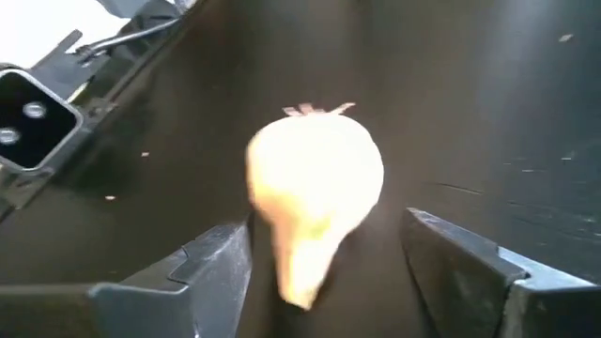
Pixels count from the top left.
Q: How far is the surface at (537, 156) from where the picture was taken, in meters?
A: 0.116
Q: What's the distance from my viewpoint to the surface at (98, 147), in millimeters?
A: 187
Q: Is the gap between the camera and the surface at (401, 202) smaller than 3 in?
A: no
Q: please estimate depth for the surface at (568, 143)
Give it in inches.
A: 4.5
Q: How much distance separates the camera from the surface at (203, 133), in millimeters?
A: 169
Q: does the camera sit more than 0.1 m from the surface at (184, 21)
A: yes
